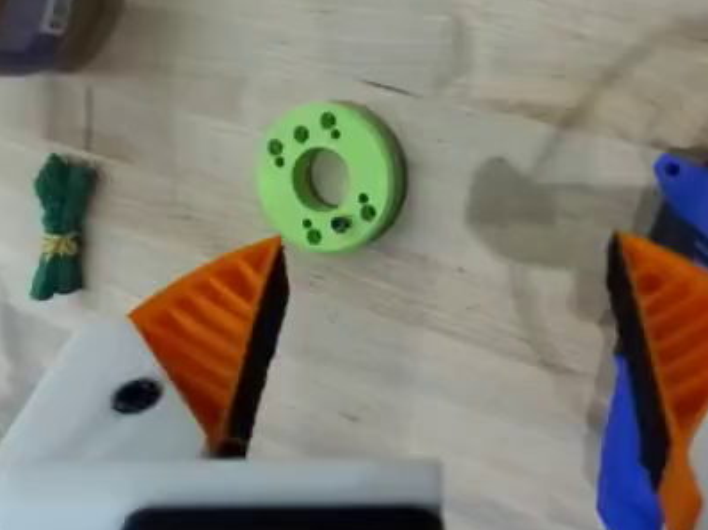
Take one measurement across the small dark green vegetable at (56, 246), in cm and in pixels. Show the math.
Real size ≈ 10.0 cm
Endpoints: (50, 298), (69, 157)
Apparent size = √((69 - 50)² + (298 - 157)²) = 142 px
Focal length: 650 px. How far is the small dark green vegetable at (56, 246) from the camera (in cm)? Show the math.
Distance = focal length × real size / apparent size = 650 × 10.0 / 142 = 45.8 cm
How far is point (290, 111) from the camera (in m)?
0.400
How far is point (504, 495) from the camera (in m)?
0.397
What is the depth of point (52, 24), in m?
0.394
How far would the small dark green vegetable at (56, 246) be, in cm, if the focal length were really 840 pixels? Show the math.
Distance = focal length × real size / apparent size = 840 × 10.0 / 142 = 59.2 cm
